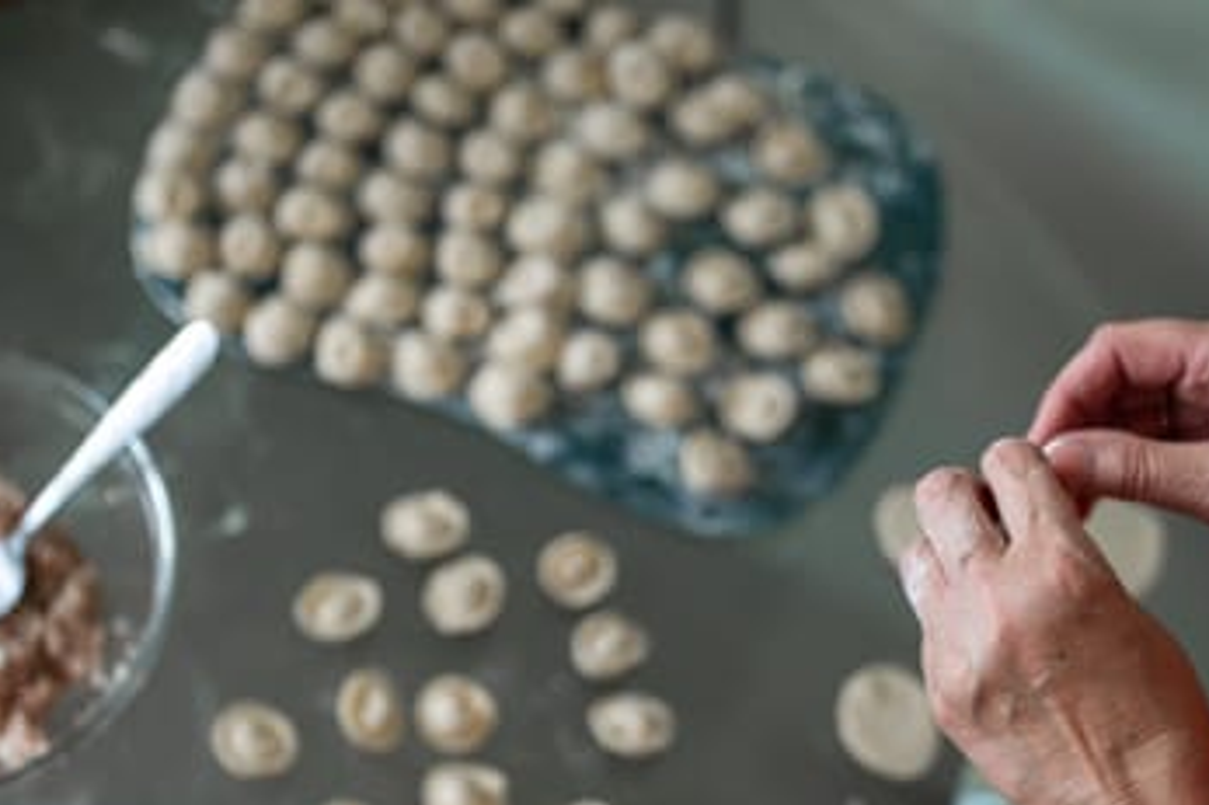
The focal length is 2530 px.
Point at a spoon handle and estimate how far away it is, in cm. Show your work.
Location: (127, 419)
Opposite edges: (15, 534), (214, 329)
Size in the image = sqrt((214 - 15)^2 + (534 - 329)^2) = 286 px
Real size ≈ 11.5 cm
Depth = focal length * real size / size in the image = 2530 * 11.5 / 286 = 101.7 cm
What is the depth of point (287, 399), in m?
1.311
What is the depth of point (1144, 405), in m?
0.983
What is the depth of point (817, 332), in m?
1.375
